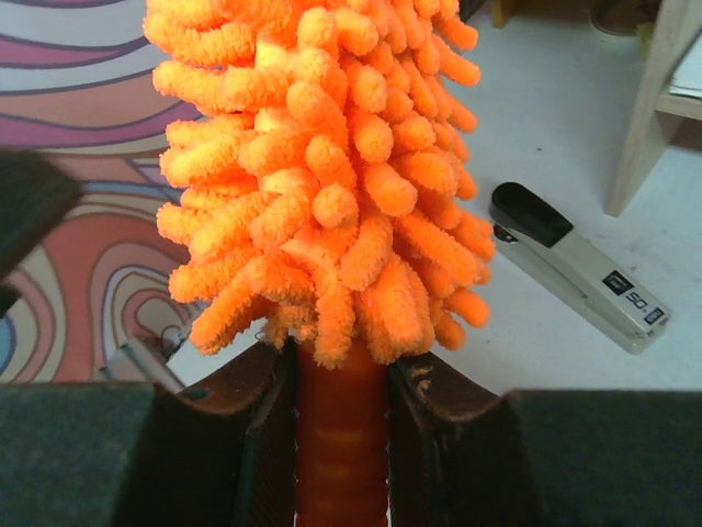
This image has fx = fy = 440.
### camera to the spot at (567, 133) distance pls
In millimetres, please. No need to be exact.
415

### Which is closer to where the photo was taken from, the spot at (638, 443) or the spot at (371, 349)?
spot at (638, 443)

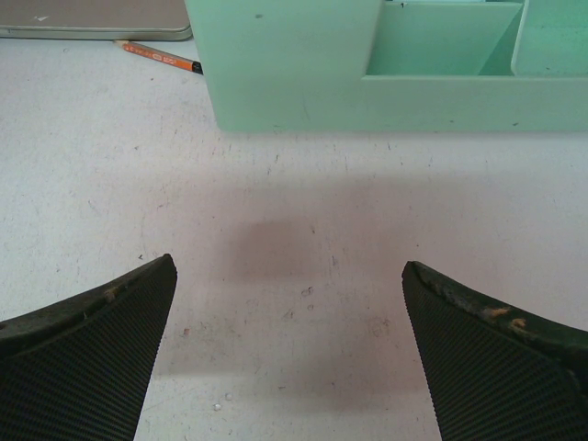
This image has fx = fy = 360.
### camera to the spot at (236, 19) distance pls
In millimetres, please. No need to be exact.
156

